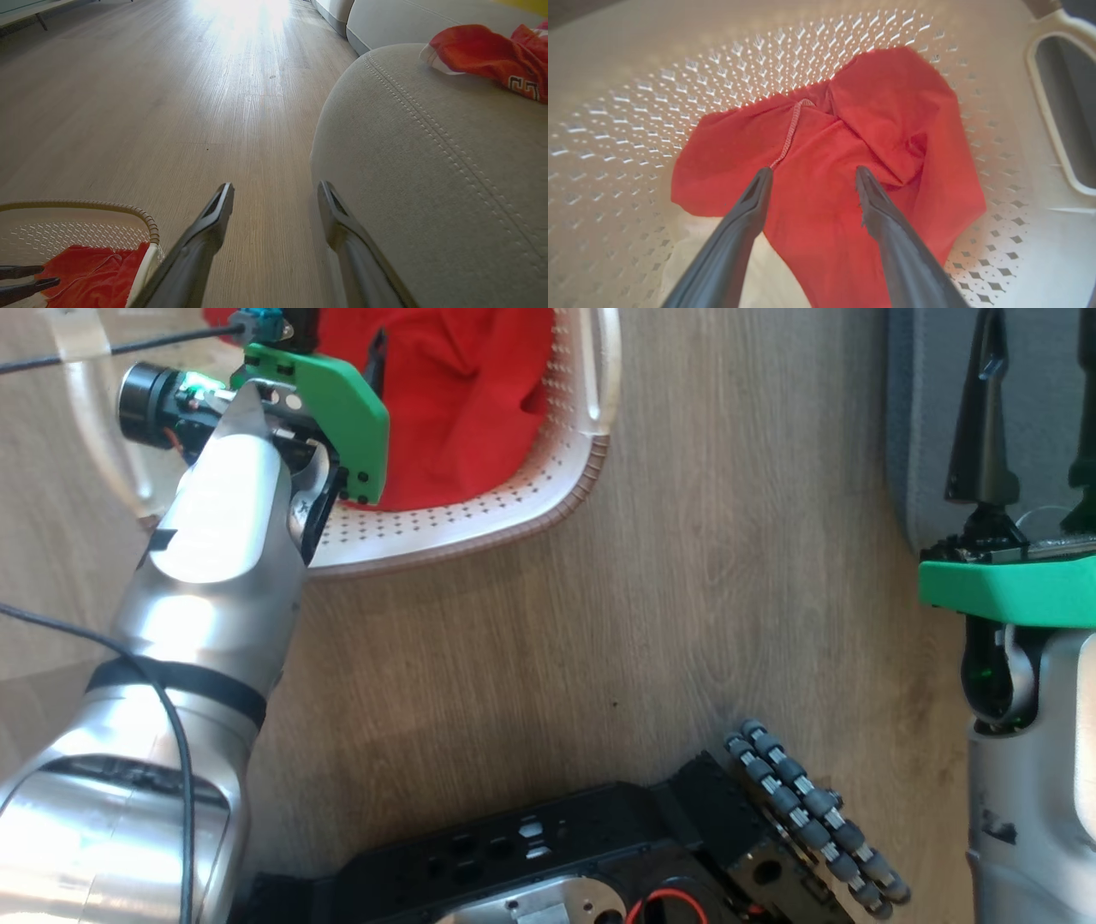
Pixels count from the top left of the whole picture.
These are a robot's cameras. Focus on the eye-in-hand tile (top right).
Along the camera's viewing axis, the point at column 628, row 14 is 19.6 centimetres out.
